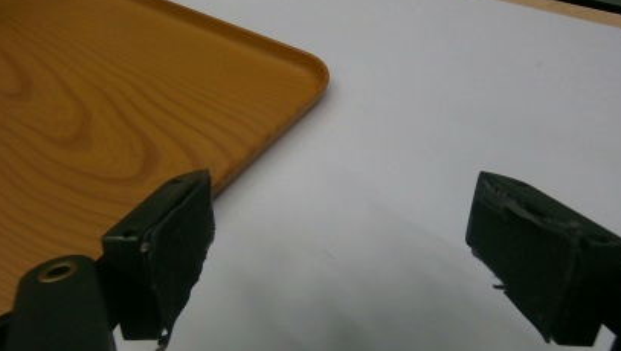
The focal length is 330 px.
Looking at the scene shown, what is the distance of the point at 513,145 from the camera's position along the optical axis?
205 millimetres

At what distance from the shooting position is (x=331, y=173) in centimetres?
18.6

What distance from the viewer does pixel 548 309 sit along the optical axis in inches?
2.71

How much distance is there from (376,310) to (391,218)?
0.047 meters

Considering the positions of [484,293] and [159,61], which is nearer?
[484,293]

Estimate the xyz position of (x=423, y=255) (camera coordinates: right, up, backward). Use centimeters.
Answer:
(5.3, -3.7, -15.5)

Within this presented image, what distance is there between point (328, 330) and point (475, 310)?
0.205 feet

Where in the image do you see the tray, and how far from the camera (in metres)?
(77,106), 0.215 metres

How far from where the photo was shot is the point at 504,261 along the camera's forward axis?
0.081 m

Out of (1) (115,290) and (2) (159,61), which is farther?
(2) (159,61)

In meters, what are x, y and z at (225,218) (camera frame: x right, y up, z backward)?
(-0.042, -0.022, -0.165)

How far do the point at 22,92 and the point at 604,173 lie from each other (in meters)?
0.373

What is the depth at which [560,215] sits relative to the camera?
70 mm

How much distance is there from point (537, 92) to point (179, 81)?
0.259m

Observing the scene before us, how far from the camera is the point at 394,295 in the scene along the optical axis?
5.61 inches

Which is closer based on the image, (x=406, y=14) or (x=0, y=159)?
(x=0, y=159)

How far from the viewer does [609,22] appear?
1.142ft

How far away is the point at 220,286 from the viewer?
14.3cm
